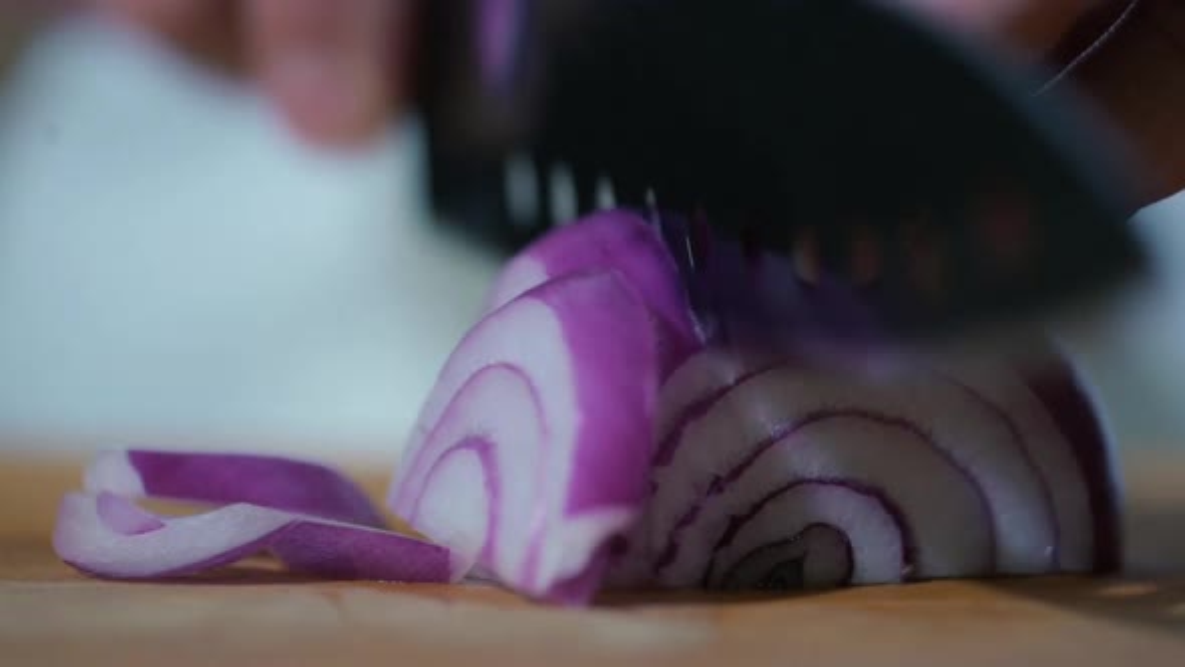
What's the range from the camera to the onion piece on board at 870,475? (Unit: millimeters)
approximately 272 mm

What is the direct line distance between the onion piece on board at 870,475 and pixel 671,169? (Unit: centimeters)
approximately 5.7 cm

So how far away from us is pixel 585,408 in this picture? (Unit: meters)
approximately 0.245 m

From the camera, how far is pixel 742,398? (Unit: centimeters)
approximately 27.1 cm

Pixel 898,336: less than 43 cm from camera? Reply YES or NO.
YES

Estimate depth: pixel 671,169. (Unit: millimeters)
approximately 284 mm

